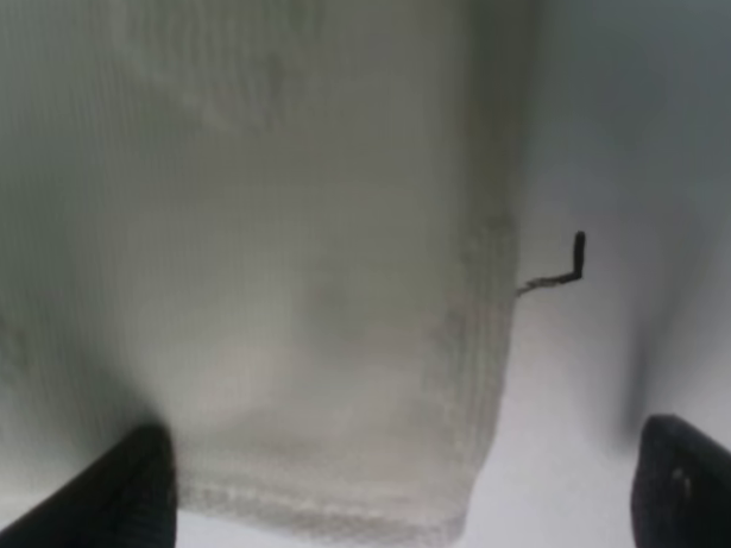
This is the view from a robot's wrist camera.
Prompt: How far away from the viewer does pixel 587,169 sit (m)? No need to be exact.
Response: 0.12

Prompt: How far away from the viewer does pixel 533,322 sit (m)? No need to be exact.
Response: 0.13

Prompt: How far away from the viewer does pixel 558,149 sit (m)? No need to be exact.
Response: 0.12

